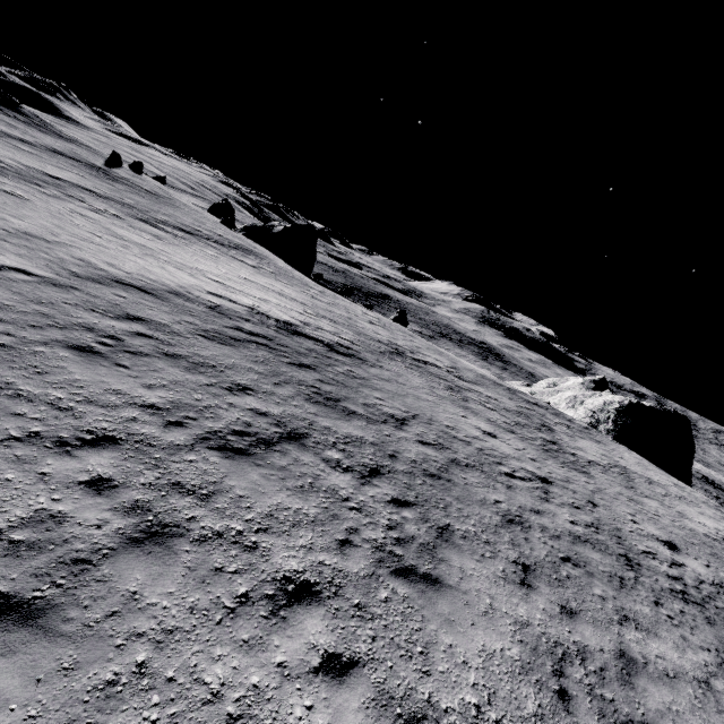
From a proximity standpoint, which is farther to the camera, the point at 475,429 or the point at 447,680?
the point at 475,429

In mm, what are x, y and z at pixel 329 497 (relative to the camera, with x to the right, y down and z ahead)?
(-668, 2801, 7500)

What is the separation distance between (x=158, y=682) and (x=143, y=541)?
1.72m

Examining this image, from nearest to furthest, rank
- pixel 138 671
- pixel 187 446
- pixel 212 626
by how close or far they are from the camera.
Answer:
pixel 138 671 → pixel 212 626 → pixel 187 446

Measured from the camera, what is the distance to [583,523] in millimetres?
12492

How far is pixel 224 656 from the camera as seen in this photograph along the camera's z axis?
411 centimetres

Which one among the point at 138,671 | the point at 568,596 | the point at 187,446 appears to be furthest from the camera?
the point at 568,596

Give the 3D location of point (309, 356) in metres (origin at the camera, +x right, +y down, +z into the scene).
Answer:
(-2.18, -0.21, 15.00)

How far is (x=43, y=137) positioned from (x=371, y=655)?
173ft

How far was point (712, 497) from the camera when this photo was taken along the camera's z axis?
2753 inches

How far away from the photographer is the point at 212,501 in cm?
600

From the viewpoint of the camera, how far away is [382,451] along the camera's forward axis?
1041 cm

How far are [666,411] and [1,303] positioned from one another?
50613 millimetres

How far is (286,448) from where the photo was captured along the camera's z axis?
836cm

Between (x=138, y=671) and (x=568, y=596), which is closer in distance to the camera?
(x=138, y=671)

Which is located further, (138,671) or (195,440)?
(195,440)

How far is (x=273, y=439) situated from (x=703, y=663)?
438 inches

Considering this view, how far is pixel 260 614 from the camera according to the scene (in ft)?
15.5

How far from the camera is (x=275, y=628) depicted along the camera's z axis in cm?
465

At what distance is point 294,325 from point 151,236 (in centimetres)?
1096

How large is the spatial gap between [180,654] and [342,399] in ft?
29.0

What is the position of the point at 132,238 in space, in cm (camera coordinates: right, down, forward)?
(-1212, -656, 1916)

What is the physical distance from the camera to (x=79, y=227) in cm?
1639
